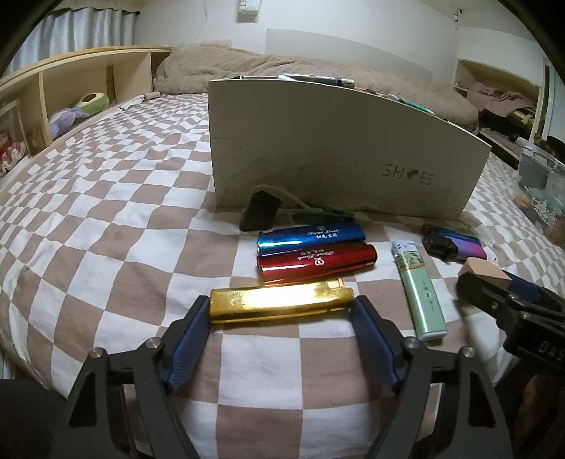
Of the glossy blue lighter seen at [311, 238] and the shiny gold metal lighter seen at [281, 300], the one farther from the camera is the glossy blue lighter.
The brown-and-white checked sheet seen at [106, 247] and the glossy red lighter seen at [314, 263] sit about 15.2 centimetres from each other.
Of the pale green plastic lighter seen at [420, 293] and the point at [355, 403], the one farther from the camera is the pale green plastic lighter seen at [420, 293].
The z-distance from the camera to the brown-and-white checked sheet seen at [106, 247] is 12.4 centimetres.
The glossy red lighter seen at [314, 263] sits 13.0 centimetres from the camera.
